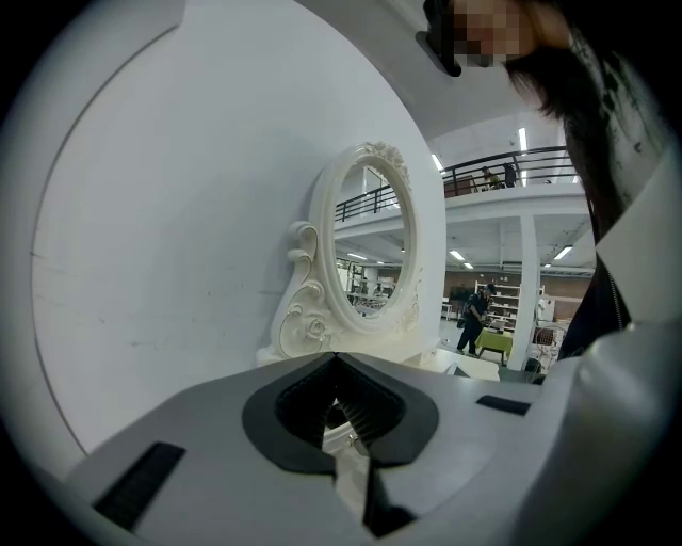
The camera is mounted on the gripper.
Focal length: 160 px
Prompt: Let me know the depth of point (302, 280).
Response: It's 0.353 meters away.

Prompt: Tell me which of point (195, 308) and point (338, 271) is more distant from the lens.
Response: Farther: point (338, 271)

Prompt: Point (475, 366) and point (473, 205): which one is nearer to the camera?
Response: The nearer one is point (475, 366).

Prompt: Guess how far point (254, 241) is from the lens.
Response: That's 0.331 meters.

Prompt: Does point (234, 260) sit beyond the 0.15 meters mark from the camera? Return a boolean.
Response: True

